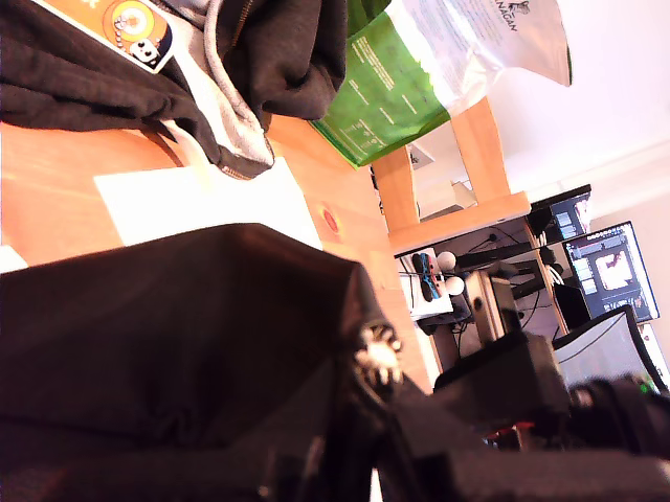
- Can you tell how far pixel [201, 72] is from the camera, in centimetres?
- Roughly 32.9 centimetres from the viewpoint.
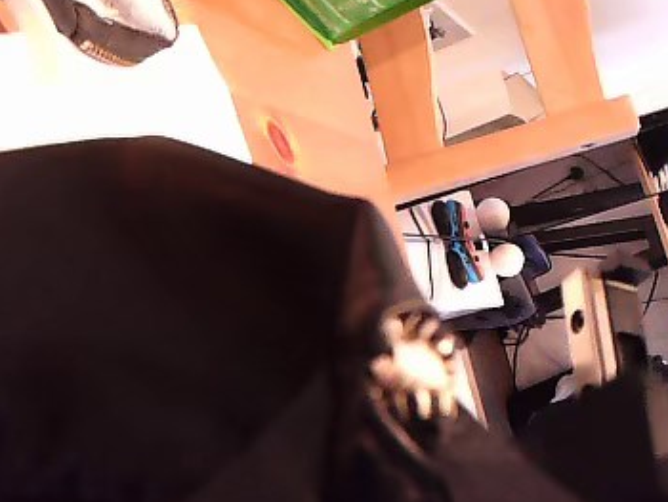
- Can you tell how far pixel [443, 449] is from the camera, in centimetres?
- Roughly 9.9 centimetres from the viewpoint.
